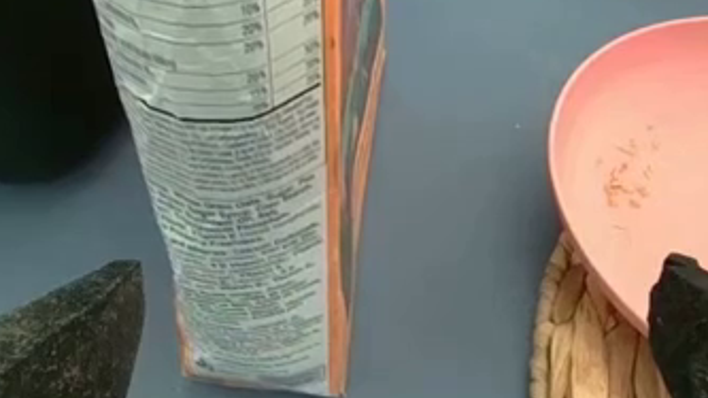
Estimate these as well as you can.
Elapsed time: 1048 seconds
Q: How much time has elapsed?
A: 1048 seconds
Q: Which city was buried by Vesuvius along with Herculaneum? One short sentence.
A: Pompeii was buried by Vesuvius in AD 79.
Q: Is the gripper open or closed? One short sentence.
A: The gripper is open.
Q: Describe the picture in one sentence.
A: A printed package with orange edges stands on a blue-grey surface between two dark gripper fingers, beside a pink bowl on a woven mat.
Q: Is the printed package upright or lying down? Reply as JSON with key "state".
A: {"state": "upright"}
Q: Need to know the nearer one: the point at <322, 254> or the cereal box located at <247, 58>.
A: I'd say the cereal box located at <247, 58>.
